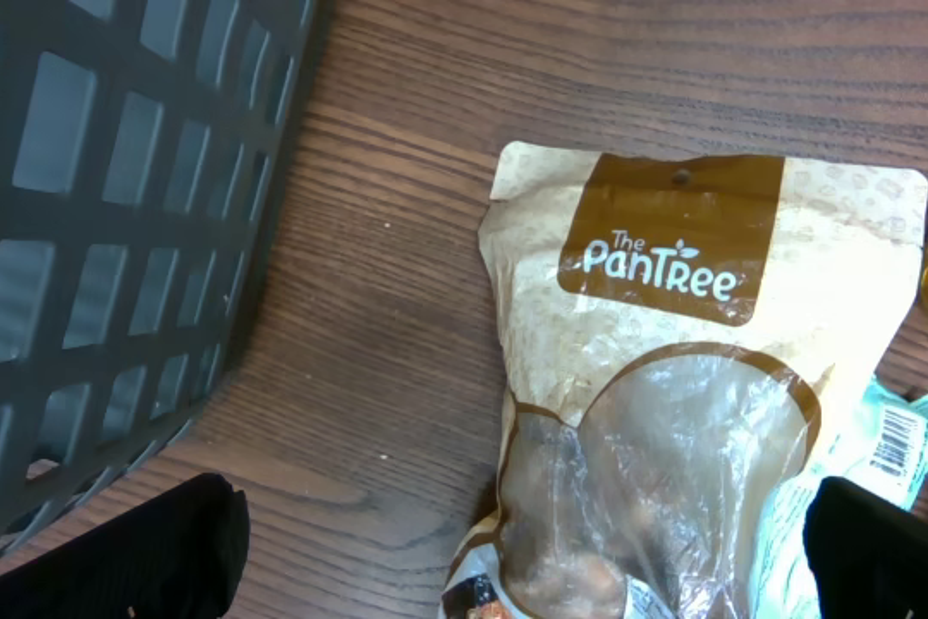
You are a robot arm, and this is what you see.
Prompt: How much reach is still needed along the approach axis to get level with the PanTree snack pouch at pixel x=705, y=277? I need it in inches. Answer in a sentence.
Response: Along where the gripper points, the separation between its tips and the PanTree snack pouch at pixel x=705, y=277 is 4.2in.

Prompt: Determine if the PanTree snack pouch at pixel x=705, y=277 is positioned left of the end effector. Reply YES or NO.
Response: NO

